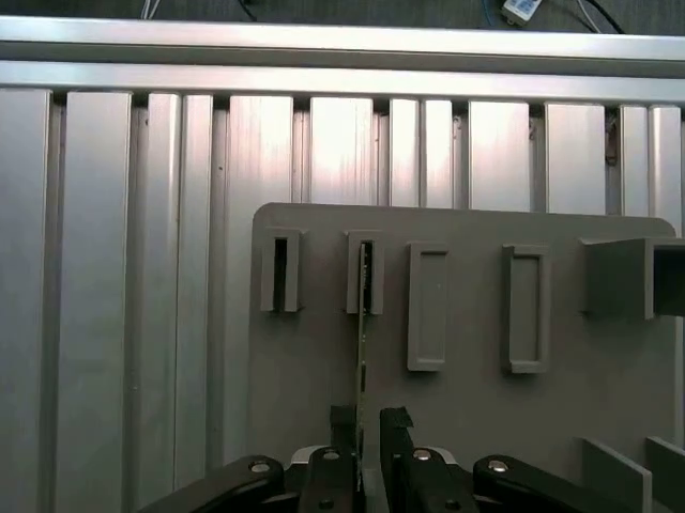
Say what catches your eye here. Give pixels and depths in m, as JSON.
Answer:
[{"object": "grey tray", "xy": [471, 426], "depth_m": 0.200}, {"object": "slatted bench", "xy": [128, 267], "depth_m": 0.206}]

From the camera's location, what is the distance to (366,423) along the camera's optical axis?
0.20 meters

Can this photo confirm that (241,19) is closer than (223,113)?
No

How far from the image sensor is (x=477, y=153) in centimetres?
21.3

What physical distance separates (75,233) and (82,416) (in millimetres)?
88

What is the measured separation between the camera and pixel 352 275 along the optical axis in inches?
7.21

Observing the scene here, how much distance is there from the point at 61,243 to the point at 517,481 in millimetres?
218

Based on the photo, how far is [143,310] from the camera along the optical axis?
20.5 centimetres

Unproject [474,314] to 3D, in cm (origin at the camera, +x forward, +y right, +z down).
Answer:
(20.1, 6.3, 2.5)

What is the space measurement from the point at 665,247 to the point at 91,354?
257 mm

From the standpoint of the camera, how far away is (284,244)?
186 mm

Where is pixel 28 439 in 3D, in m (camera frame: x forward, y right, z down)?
(0.200, -0.149, 0.085)

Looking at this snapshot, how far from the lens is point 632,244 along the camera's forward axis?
173 millimetres

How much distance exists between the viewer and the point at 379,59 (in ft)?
0.70

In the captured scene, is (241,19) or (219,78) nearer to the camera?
(219,78)

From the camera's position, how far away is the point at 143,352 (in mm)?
204

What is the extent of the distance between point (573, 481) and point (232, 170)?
223 millimetres
